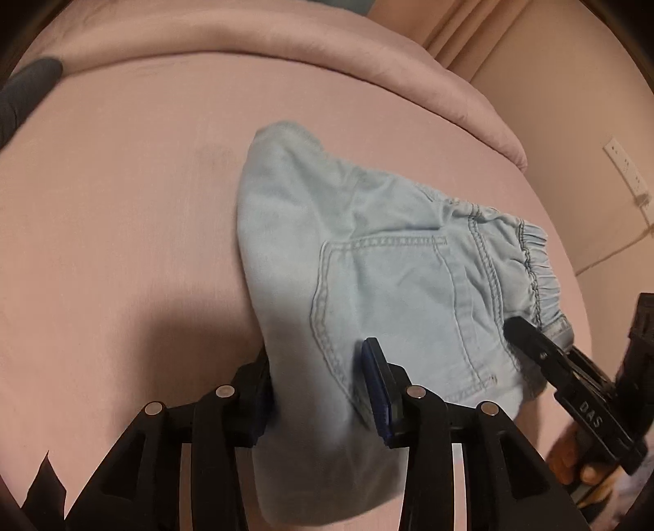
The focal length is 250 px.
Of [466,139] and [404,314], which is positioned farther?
[466,139]

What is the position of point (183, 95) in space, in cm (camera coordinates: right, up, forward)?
(-15.1, 19.8, 18.8)

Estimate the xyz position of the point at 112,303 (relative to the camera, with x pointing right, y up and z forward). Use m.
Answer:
(-0.112, -0.014, 0.099)

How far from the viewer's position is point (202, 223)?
5.44 inches

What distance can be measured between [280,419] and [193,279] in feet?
0.275

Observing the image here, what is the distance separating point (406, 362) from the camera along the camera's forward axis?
0.124 meters

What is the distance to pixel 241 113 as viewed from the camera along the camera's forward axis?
199 mm

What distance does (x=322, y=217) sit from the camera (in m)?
0.138

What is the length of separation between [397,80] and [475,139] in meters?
0.264

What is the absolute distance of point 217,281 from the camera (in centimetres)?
12.7

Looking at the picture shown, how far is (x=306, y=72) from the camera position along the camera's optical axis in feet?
0.978

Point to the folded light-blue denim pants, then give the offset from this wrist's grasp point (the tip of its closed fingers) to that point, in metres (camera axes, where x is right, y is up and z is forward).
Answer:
[393,262], offset (0.041, 0.044, 0.012)

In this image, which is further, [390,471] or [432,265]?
[432,265]

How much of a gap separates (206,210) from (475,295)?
0.191m

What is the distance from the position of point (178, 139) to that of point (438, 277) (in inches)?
8.81

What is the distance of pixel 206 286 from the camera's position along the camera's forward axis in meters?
0.124

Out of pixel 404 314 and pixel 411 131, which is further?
pixel 411 131

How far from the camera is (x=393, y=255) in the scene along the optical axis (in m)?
0.144
